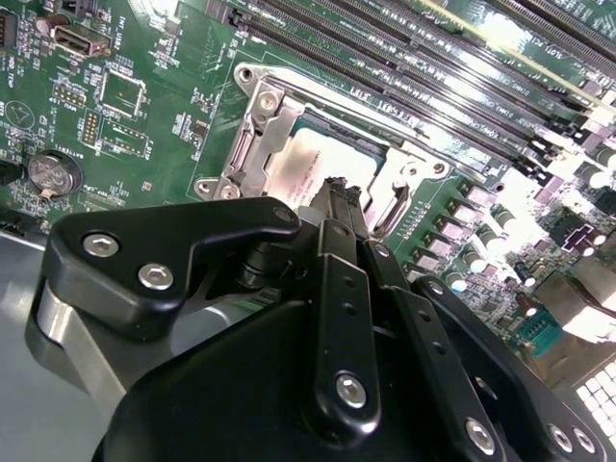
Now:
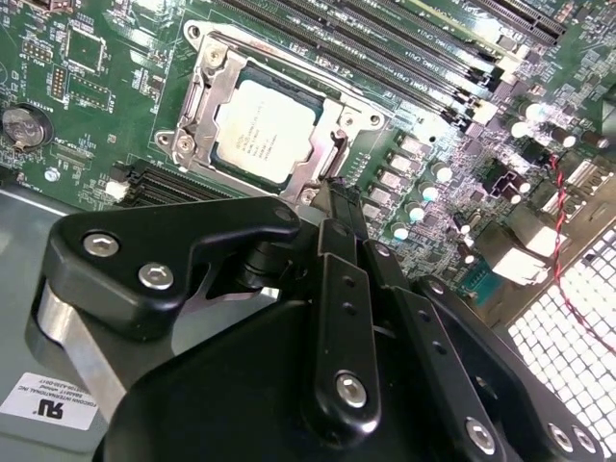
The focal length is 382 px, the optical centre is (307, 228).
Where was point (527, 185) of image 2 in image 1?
[602, 237]
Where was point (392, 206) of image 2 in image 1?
[449, 256]
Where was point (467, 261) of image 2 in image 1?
[528, 313]
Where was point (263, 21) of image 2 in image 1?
[323, 64]
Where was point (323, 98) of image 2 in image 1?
[386, 147]
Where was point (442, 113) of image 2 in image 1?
[513, 161]
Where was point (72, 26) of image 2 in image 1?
[109, 69]
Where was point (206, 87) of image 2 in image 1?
[256, 134]
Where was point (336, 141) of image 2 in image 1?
[396, 190]
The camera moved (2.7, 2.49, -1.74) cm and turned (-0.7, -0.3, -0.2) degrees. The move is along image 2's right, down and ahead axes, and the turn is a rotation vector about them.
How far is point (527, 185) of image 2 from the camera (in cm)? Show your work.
In image 1: (602, 237)
Lens distortion: small
Corrected for the turn = (602, 237) rotated by (0.7, 0.3, 0.2) degrees = (605, 233)
Disparity in x = 605 − 527 = 78 px
Pixels from centre = 605 − 307 = 298 px
Depth = (focal length × move right − pixels from centre × move ahead) / disparity = (382 × 2.7 − 298 × (-1.74)) / 78 = (1031.4 − (-518.52)) / 78 = 1549.92 / 78 = 19.9 cm
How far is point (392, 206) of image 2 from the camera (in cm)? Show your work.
In image 1: (449, 256)
Lens distortion: small
Corrected for the turn = (449, 256) rotated by (0.7, 0.3, 0.2) degrees = (451, 252)
Disparity in x = 451 − 392 = 59 px
Pixels from centre = 451 − 307 = 144 px
Depth = (focal length × move right − pixels from centre × move ahead) / disparity = (382 × 2.7 − 144 × (-1.74)) / 59 = (1031.4 − (-250.56)) / 59 = 1281.96 / 59 = 21.7 cm
